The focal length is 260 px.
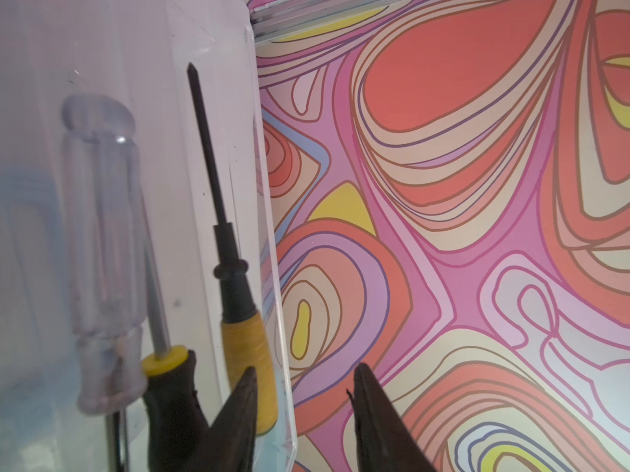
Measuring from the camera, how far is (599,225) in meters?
0.363

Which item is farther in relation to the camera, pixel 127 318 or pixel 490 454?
pixel 490 454

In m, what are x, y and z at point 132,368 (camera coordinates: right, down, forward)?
(-0.051, 0.035, 0.072)

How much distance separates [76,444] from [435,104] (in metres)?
0.526

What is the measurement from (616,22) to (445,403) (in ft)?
1.785

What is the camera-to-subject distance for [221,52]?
13.34 inches

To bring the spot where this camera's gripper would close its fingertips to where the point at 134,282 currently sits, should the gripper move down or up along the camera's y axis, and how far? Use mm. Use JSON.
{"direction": "up", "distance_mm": 37}

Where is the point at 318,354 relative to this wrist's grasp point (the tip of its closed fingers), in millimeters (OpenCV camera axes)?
(10, 139, 356)

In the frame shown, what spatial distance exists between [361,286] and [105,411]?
0.394m

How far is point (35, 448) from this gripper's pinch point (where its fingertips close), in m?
0.163

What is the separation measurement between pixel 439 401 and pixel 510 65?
1.554 feet

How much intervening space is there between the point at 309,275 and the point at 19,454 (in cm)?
36.1

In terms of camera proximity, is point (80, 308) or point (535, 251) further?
point (535, 251)

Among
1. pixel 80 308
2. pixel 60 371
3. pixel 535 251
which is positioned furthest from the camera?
pixel 535 251

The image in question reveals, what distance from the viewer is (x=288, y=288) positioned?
0.470m

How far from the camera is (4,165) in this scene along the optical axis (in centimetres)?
13.0

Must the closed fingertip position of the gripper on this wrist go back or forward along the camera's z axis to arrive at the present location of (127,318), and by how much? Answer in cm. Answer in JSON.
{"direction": "back", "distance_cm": 2.4}

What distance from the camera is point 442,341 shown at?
0.401m

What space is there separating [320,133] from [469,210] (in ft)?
0.865

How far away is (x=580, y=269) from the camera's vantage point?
1.198 ft

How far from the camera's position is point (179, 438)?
82mm

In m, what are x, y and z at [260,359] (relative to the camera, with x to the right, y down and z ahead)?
(-0.026, 0.054, 0.122)

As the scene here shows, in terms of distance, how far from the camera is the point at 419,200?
418mm

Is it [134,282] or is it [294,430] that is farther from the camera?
[294,430]

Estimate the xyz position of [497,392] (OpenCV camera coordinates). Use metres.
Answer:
(0.252, 0.204, 0.382)

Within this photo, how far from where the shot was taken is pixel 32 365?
13.7 centimetres

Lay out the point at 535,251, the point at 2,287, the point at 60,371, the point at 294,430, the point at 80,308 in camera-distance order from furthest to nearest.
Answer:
the point at 294,430, the point at 535,251, the point at 60,371, the point at 2,287, the point at 80,308
